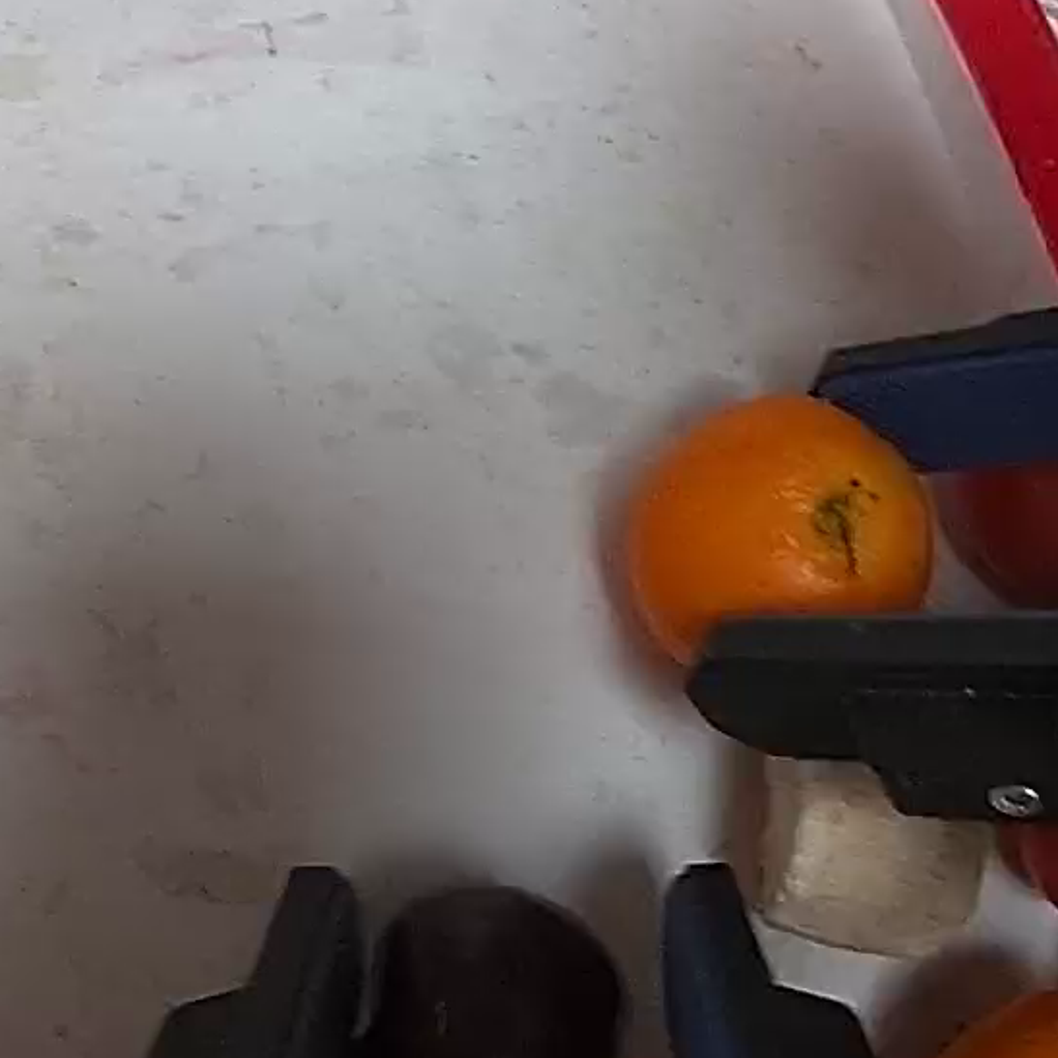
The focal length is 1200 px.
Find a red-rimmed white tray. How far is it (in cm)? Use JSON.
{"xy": [250, 78], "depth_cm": 15.8}
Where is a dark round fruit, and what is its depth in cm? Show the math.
Pixel: (486, 1047)
Opposite edges: (369, 1013), (618, 1033)
Size in pixels = √((618 - 369)² + (1033 - 1013)²) = 250 px
Actual size ≈ 2.3 cm
Distance = focal length · actual size / size in pixels = 1200 · 2.3 / 250 = 11.0 cm
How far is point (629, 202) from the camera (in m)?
0.165
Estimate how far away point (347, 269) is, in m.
0.152
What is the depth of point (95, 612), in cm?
13.2
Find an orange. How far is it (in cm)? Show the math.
Pixel: (776, 505)
Opposite edges: (626, 552), (920, 483)
Size in pixels = √((920 - 626)² + (552 - 483)²) = 302 px
Actual size ≈ 3.4 cm
Distance = focal length · actual size / size in pixels = 1200 · 3.4 / 302 = 13.5 cm
